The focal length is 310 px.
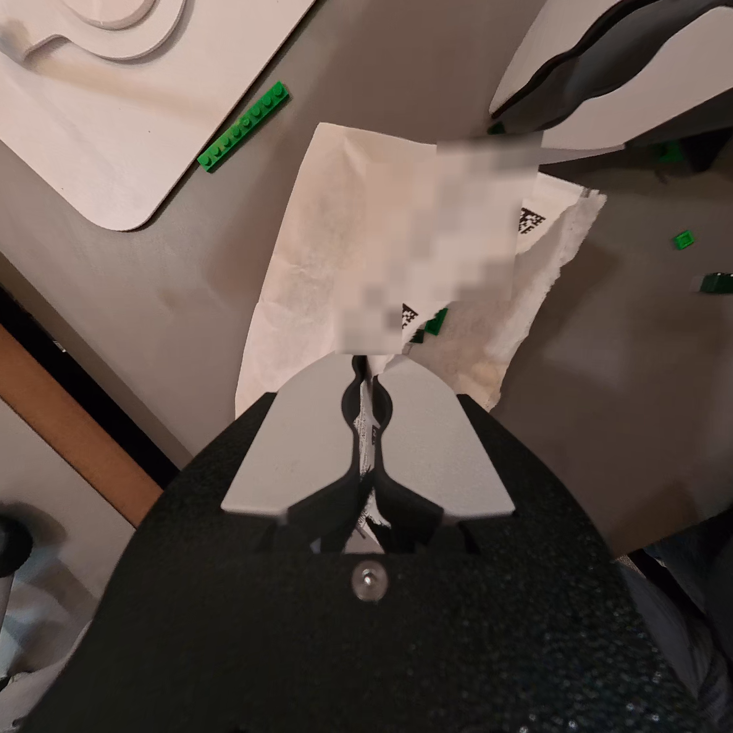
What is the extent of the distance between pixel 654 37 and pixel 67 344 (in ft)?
1.306

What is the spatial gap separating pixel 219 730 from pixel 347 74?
24.5 cm

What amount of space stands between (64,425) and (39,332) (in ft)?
0.244

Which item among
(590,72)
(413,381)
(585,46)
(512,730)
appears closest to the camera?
(512,730)

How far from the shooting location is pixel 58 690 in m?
0.042

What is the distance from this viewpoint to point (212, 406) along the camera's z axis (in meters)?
0.227

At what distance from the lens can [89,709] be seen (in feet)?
0.124

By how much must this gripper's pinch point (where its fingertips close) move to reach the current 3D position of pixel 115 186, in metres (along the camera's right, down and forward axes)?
(-0.152, -0.100, 0.042)

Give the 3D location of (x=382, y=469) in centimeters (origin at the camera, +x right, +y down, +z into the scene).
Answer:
(0.4, 2.4, 7.2)

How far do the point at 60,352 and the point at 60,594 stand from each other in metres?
0.170

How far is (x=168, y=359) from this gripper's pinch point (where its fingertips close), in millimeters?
160

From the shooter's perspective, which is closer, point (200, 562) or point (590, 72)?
point (200, 562)

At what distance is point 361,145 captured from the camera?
16.7cm

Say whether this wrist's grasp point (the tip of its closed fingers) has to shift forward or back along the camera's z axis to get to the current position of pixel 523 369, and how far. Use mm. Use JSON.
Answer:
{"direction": "forward", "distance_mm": 69}

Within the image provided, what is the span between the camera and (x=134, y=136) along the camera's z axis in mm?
178

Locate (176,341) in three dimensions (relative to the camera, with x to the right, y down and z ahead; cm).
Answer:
(-13.2, -1.8, 21.4)

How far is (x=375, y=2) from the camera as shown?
16.1 cm

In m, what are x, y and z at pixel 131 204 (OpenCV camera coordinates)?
(-0.144, -0.099, 0.189)

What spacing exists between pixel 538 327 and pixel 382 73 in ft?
0.576

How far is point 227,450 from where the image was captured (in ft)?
0.252

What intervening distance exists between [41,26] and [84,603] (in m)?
0.351

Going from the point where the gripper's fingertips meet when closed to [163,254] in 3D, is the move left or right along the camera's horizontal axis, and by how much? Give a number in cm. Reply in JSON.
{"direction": "left", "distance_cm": 13.2}

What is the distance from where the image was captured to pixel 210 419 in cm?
23.0

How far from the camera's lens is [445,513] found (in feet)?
0.209

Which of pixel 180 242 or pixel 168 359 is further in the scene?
pixel 168 359

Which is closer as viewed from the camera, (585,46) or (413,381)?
(413,381)

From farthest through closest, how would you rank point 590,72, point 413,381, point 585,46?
1. point 590,72
2. point 585,46
3. point 413,381
